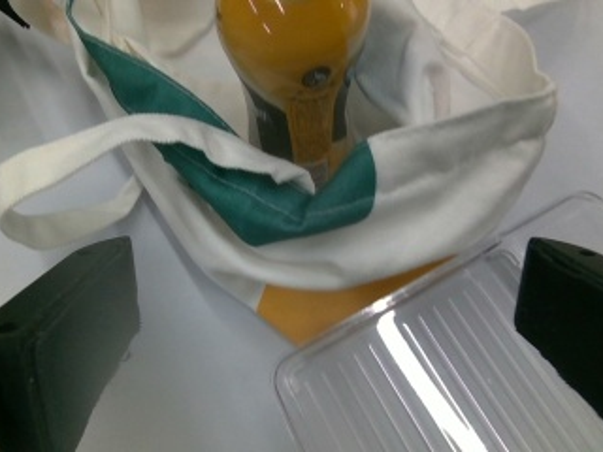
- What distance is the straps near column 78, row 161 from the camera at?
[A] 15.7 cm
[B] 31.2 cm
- A
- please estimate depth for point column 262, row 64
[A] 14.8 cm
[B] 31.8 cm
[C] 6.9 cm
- A
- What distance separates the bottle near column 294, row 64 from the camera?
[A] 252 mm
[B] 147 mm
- B
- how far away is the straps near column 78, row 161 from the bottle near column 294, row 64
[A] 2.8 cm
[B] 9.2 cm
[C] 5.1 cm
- B
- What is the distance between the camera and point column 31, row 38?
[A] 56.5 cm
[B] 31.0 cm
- B
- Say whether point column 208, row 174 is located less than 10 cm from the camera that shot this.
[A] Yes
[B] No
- B
